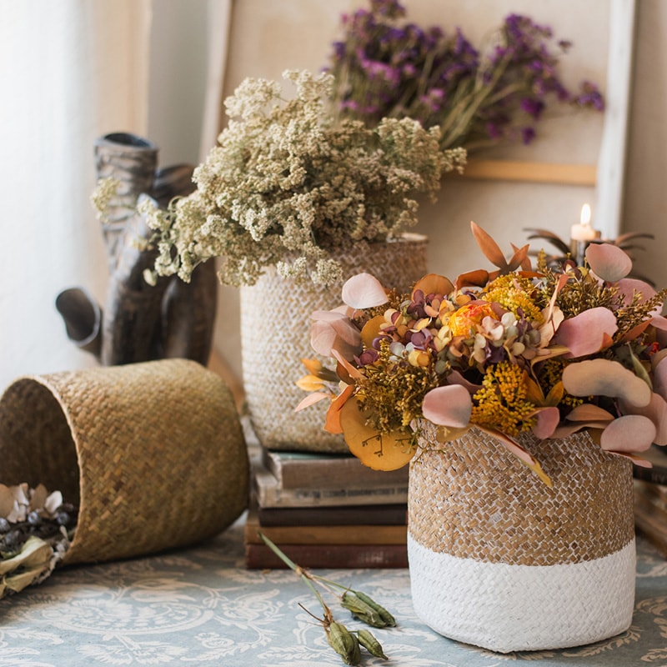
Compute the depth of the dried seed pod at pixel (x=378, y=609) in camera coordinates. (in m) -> About 1.06 m.
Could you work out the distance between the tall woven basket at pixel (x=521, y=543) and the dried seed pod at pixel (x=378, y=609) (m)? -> roughly 0.15 m
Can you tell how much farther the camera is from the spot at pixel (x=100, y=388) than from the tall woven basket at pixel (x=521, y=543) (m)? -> My estimate is 0.18 m.
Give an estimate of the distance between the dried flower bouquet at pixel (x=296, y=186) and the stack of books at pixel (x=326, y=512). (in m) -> Around 0.29 m.
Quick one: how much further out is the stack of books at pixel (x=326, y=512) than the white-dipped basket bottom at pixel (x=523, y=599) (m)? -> Depth difference is 0.20 m.
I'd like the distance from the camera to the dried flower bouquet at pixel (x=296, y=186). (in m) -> About 1.14 m from the camera.
